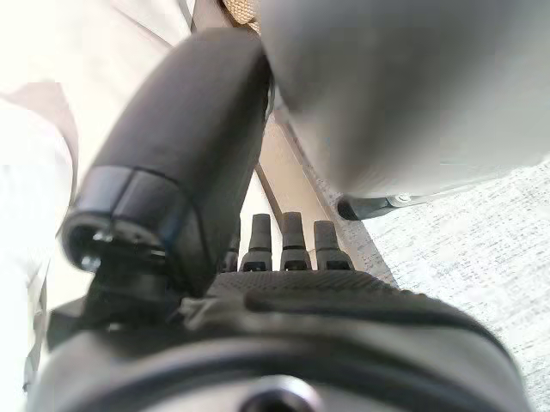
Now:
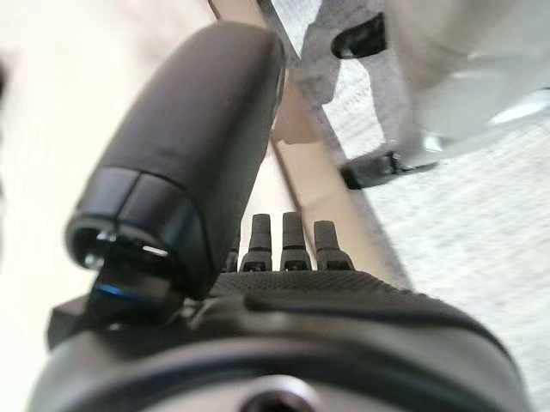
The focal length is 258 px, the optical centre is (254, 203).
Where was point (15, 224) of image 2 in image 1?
[48, 295]
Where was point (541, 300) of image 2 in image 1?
[539, 326]
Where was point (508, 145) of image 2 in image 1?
[498, 176]
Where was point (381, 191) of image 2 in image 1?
[378, 223]
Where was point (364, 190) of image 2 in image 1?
[361, 223]
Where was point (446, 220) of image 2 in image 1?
[442, 249]
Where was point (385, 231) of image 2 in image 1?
[383, 261]
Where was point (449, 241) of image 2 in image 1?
[446, 270]
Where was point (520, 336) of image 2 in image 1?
[520, 361]
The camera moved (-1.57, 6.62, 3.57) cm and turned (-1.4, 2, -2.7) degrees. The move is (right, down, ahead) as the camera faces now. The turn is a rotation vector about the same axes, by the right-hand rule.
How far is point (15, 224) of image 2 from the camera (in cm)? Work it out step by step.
Same point in image 1: (48, 295)
Lens distortion: small
Corrected for the turn = (48, 295) rotated by (1.4, -2, 2.7) degrees = (30, 280)
Parallax in y = 280 - 224 = 56 px
Pixels from centre = 280 - 203 = 77 px
Depth = (focal length × move down - pixels from centre × move ahead) / parallax = (258 × 6.62 - 77 × 3.57) / 56 = (1707.96 - 274.89) / 56 = 1433.07 / 56 = 25.6 cm
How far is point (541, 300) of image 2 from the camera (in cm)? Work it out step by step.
Same point in image 1: (539, 326)
Lens distortion: too large to triangulate
Depth ≈ 45.4 cm
